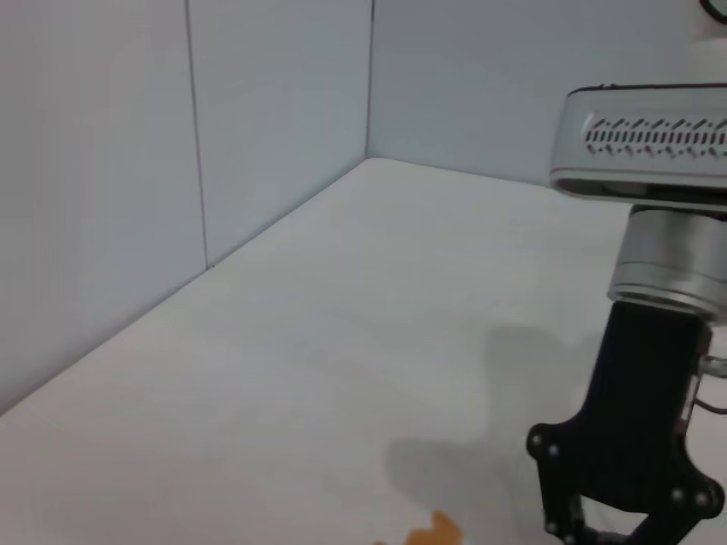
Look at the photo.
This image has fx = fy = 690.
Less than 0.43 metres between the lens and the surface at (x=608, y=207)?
No.
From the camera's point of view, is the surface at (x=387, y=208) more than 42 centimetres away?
Yes.
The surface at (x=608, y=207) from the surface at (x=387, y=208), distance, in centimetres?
27.4 centimetres.
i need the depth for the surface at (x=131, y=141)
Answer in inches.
20.9 inches.
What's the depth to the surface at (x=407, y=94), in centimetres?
91.8 centimetres.
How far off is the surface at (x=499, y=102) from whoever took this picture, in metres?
0.879 metres.
